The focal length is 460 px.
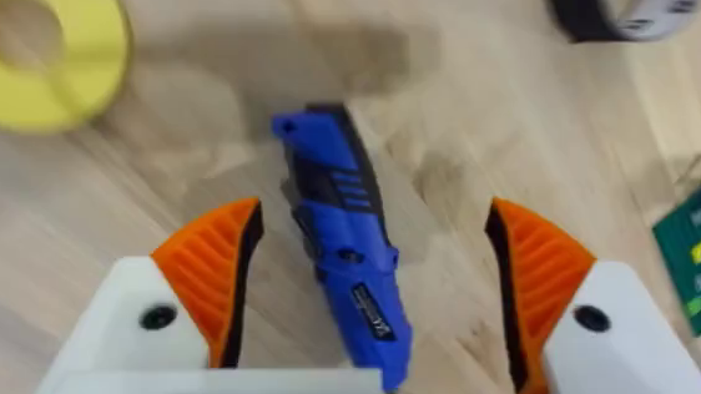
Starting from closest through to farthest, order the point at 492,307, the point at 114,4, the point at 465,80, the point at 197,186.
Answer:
the point at 114,4 < the point at 197,186 < the point at 465,80 < the point at 492,307

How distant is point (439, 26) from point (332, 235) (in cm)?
14.8

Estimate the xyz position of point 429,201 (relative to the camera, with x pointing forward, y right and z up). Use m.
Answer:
(0.328, 0.057, -0.003)

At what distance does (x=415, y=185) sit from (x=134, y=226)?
182mm

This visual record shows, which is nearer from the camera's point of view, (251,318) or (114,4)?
(114,4)

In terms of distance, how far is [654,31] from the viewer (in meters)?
0.277

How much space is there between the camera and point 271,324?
32.2 centimetres

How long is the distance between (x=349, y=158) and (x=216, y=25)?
10.3 centimetres

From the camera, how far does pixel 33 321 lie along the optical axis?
0.276 meters

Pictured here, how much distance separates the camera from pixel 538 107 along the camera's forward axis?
0.328 metres

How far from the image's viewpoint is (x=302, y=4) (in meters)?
0.259

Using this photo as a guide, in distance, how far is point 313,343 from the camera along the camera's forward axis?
336 mm

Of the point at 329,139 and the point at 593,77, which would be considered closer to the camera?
the point at 329,139

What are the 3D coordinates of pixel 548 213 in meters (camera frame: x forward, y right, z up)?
(0.364, 0.160, -0.014)

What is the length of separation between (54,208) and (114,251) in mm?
39

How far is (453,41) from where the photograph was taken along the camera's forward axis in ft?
0.960

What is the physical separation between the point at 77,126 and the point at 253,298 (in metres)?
0.148

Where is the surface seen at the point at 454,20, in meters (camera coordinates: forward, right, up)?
(0.288, 0.066, 0.112)

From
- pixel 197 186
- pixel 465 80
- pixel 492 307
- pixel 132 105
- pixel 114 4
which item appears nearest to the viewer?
pixel 114 4

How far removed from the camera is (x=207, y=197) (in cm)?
28.1

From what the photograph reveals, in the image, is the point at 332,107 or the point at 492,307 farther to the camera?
the point at 492,307

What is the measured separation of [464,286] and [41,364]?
29.2cm

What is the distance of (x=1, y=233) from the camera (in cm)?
25.6
